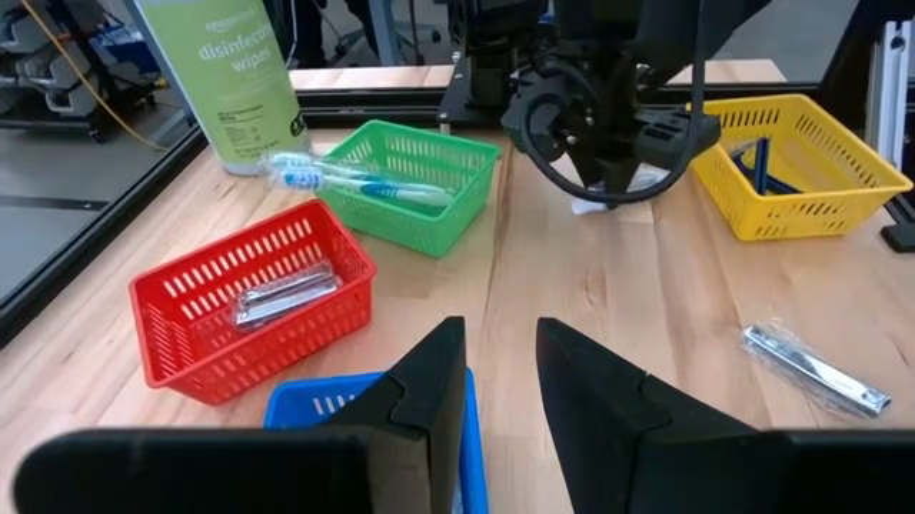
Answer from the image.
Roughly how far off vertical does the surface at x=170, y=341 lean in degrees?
12

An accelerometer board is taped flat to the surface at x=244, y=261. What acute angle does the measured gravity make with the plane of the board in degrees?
11

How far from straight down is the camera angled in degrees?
46

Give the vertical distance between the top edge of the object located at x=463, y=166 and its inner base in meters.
0.042

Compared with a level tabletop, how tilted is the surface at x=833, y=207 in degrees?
81

